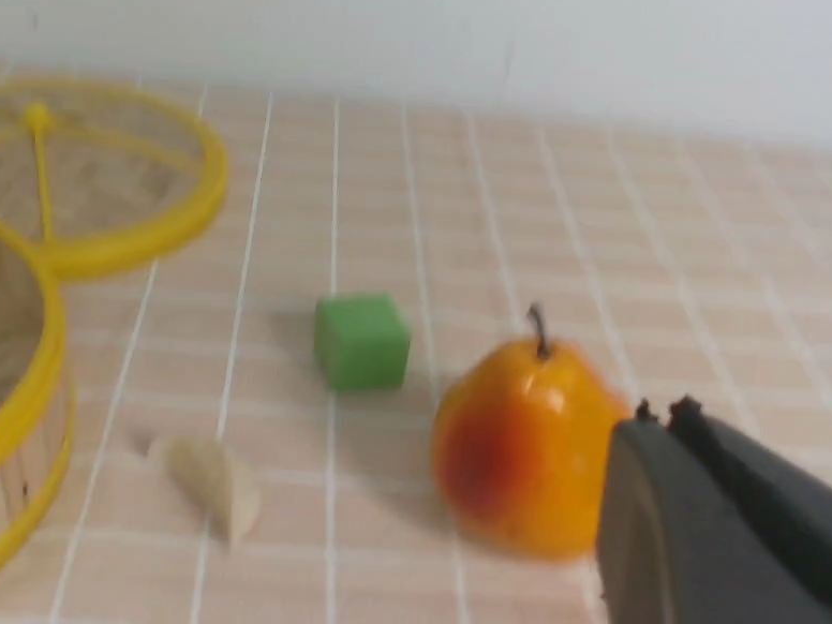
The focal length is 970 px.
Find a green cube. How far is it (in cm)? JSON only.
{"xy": [360, 325], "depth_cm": 42.8}
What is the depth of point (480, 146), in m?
0.656
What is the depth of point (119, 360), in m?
0.444
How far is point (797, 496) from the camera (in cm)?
8.8
